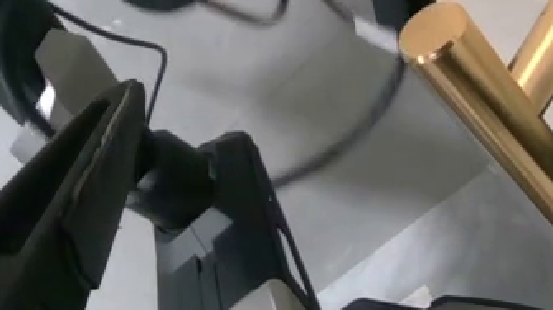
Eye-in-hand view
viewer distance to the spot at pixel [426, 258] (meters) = 0.938
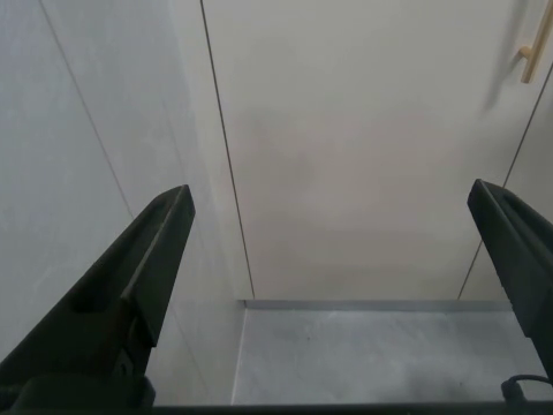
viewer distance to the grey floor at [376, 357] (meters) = 0.742
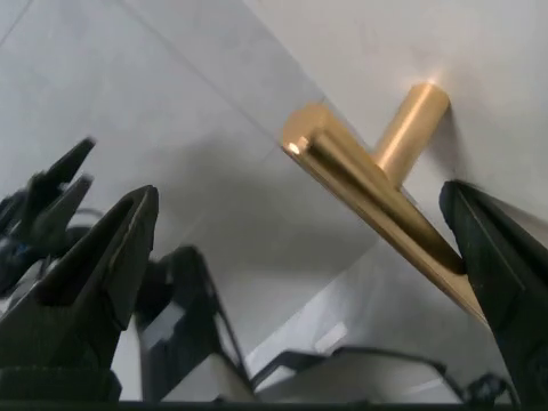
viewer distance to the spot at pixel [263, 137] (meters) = 0.637
